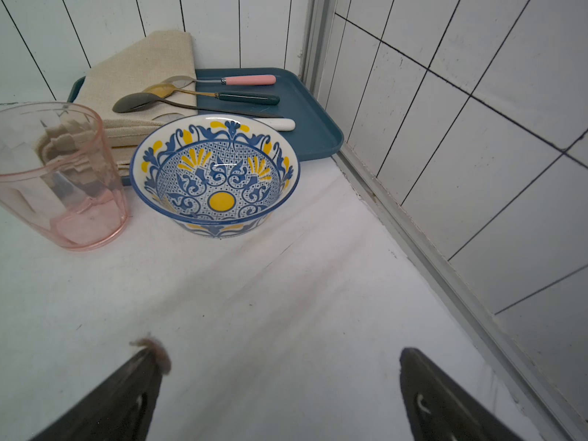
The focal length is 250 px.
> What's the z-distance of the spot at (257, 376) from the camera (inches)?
~7.0 in
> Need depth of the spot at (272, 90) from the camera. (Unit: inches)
~17.8 in
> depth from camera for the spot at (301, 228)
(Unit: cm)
~27.0 cm
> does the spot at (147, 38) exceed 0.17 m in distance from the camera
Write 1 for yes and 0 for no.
1
